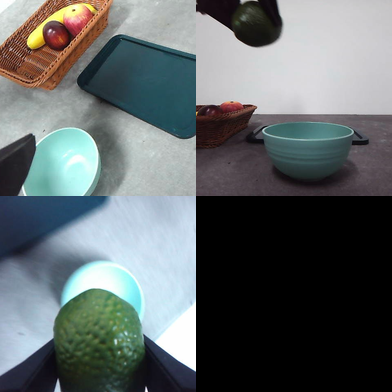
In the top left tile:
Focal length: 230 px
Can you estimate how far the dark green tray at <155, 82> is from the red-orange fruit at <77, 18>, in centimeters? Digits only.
22.9

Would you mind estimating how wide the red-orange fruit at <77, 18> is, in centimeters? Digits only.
6.7

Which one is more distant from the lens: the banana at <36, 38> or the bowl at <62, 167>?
banana

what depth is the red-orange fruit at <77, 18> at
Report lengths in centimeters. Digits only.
51.6

